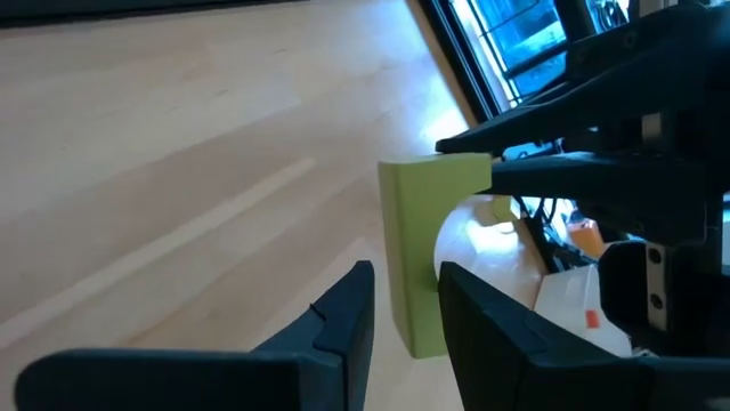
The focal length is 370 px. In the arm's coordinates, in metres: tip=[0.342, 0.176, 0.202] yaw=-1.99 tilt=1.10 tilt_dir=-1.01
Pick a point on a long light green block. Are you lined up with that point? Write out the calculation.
Long light green block: at (427, 183)
Going straight down, the gripper lands at: (398, 274)
Offset right in the picture ≈ -0.002 m
Offset up in the picture ≈ 0.025 m
Picture right, in the arm's axes = (cos(yaw), sin(yaw)) = (cos(-1.99), sin(-1.99)) = (-0.407, -0.913)
Picture up, in the arm's axes = (-sin(yaw), cos(yaw)) = (0.913, -0.407)
Move = offset right * picture right + offset up * picture up = -0.002 * (-0.407, -0.913) + 0.025 * (0.913, -0.407) = (0.024, -0.008) m
New position = tip + move = (0.342, 0.176) + (0.024, -0.008) = (0.366, 0.168) m
Distance to move = sqrt(0.024^2 + (-0.008)^2) = 0.025 m
Lined up (within 0.02 m)? 0.025 >= 0.02, so no
